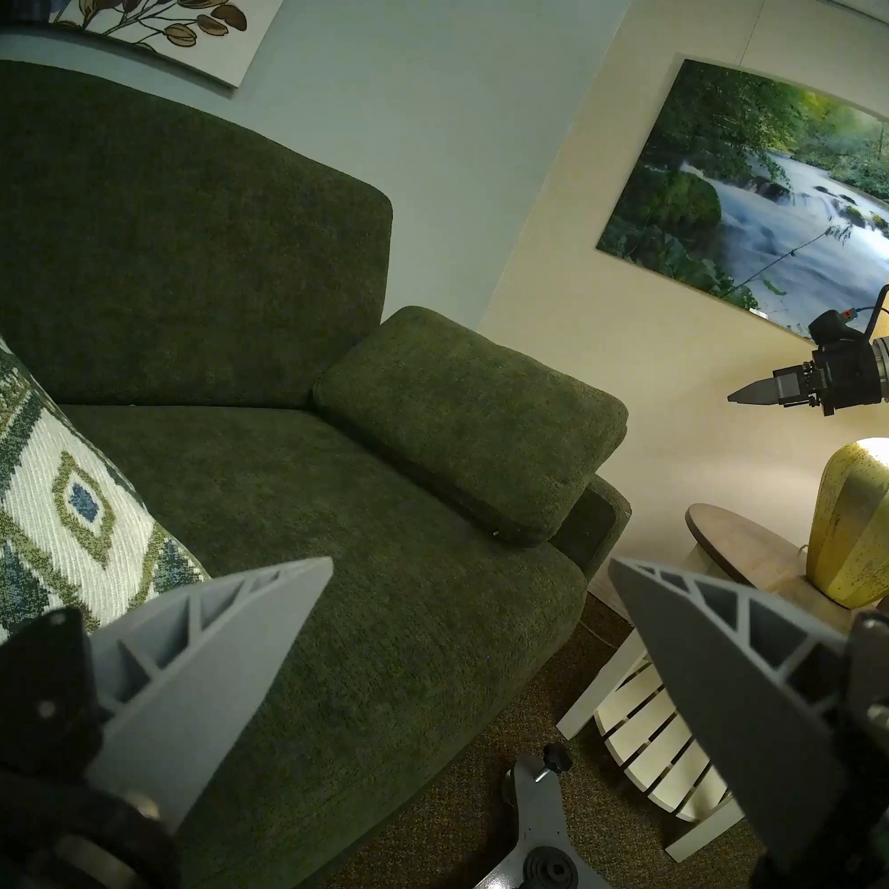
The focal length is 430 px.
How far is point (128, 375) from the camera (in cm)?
52.7
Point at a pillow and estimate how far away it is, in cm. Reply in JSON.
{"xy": [508, 436], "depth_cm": 61.4}
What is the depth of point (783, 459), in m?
1.283
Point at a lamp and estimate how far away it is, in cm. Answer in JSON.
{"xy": [886, 514], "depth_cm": 66.7}
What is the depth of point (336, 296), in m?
0.769
